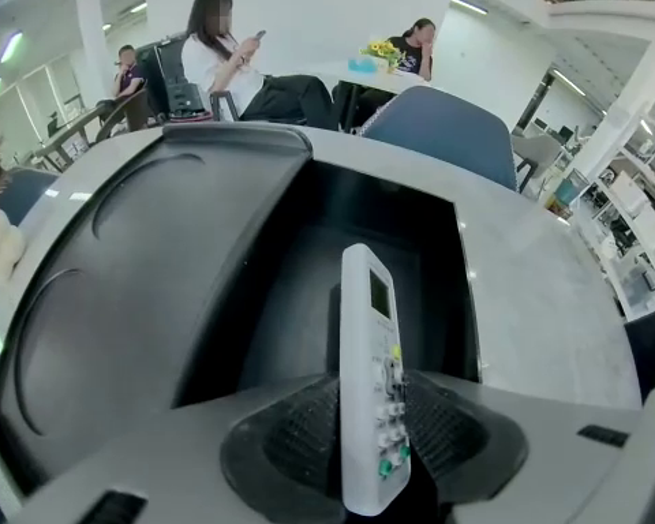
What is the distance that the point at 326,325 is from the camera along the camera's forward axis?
0.14 metres

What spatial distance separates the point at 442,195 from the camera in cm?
23.8

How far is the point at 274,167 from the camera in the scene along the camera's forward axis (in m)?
0.13

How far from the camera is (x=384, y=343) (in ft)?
0.32

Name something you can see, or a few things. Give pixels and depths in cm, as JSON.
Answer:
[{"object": "remote", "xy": [369, 356], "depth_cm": 9.1}]

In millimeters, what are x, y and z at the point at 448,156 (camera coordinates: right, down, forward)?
(271, -255, 400)

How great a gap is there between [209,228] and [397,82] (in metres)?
1.05

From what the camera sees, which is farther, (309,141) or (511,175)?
(511,175)

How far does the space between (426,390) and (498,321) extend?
13.2 cm

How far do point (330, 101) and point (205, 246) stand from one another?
52.95 inches

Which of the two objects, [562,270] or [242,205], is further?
[562,270]

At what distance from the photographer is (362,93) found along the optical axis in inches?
44.78

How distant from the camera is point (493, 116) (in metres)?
0.35

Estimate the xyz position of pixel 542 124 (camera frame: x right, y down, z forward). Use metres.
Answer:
(3.743, -2.658, 2.110)

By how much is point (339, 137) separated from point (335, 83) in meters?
1.18

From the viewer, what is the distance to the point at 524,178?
85.5 centimetres

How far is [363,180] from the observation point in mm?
148

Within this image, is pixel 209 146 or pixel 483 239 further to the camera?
pixel 483 239
